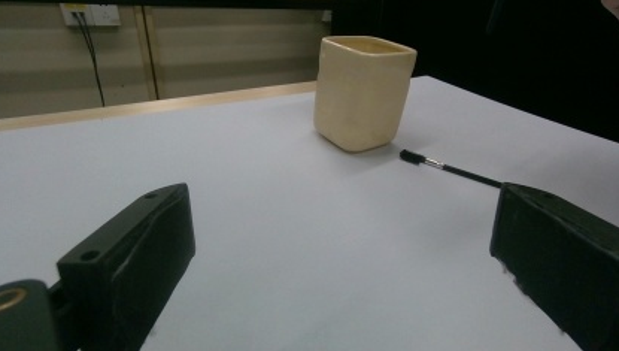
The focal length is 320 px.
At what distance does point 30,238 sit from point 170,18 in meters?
1.36

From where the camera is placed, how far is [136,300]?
65 mm

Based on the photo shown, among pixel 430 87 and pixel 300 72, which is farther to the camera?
pixel 300 72

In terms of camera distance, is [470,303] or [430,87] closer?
[470,303]

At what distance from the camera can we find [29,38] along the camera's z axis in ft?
3.54

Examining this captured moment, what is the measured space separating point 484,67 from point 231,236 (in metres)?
1.04

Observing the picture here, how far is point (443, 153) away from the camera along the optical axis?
387mm

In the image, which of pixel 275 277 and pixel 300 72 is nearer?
pixel 275 277

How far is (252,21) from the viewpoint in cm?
153.0

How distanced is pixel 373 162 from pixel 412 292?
16.7 cm

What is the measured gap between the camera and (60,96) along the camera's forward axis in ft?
3.94

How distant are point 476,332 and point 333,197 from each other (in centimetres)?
14.7

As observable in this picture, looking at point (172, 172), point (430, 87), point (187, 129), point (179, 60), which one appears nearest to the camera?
point (172, 172)

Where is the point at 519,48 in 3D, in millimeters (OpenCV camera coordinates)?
(590, -356, 901)

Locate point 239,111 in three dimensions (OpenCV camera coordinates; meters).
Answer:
(-0.094, -0.086, 0.435)

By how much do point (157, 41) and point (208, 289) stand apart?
1416 millimetres

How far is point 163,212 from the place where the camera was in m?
0.07

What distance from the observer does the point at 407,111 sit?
0.49m

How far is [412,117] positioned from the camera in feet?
1.56

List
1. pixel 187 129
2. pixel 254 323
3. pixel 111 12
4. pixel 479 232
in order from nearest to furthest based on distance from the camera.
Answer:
pixel 254 323, pixel 479 232, pixel 187 129, pixel 111 12

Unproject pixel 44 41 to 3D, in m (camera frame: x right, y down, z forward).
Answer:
(-0.911, -0.461, 1.102)

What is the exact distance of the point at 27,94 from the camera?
1.14 metres

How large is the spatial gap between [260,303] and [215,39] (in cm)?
150.4
